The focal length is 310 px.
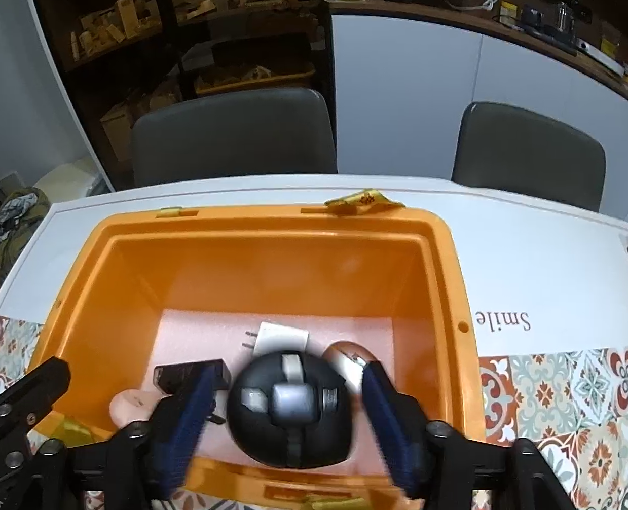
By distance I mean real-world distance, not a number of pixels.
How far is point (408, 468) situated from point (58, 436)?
0.590 ft

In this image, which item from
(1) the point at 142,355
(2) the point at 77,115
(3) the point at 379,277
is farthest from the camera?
(2) the point at 77,115

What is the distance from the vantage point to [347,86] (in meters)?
0.715

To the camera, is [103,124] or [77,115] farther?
[103,124]

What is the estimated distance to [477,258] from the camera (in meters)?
0.377

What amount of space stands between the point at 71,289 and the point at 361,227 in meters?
0.228

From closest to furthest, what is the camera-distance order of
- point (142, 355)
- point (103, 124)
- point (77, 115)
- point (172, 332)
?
1. point (142, 355)
2. point (172, 332)
3. point (77, 115)
4. point (103, 124)

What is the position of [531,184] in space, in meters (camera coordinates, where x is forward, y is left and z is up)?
(0.466, -0.402, 0.140)

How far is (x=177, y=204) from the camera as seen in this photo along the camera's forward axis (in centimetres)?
47.0

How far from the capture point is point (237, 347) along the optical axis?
0.975 ft

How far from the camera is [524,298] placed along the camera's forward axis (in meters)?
0.334

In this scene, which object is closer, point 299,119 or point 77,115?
point 299,119

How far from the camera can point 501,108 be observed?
418 mm

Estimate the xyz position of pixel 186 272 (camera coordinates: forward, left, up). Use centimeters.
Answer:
(26.9, 11.6, -1.5)

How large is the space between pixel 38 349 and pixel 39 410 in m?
0.119

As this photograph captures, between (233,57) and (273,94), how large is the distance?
72.5cm

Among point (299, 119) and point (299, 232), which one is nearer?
point (299, 232)

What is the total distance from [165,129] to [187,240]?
0.373 m

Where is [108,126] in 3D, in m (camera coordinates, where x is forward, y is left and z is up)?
(0.890, 0.726, 0.495)

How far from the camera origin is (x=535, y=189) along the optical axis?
470 mm

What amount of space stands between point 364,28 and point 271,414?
0.791 m

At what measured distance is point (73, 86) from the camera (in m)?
0.697

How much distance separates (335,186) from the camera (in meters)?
0.474
